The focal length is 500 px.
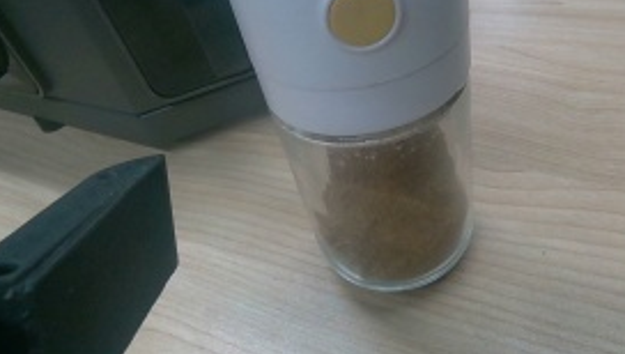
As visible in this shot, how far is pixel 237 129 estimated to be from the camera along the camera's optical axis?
0.273 m

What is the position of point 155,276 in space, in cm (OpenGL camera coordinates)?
(-2.7, -1.7, -9.1)

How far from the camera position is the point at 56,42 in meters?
0.235

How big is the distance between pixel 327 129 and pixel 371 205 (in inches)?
1.18

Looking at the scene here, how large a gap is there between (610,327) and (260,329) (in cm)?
11.5

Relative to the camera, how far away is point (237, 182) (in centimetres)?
24.1

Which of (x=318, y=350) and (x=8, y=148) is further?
(x=8, y=148)

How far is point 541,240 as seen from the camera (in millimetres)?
180

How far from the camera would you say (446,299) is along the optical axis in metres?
0.172

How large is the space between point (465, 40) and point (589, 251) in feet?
0.335

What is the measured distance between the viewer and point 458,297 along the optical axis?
172 millimetres

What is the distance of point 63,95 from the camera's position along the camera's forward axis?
10.61 inches

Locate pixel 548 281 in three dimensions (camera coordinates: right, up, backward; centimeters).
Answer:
(8.1, -3.6, -16.8)

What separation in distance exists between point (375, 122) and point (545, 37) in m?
0.214

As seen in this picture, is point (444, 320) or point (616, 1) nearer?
point (444, 320)

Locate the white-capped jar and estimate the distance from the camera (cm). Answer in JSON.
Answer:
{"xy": [373, 79], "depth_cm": 10.8}

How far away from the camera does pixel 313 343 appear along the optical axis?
0.172 meters

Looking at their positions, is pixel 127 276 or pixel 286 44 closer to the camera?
pixel 127 276
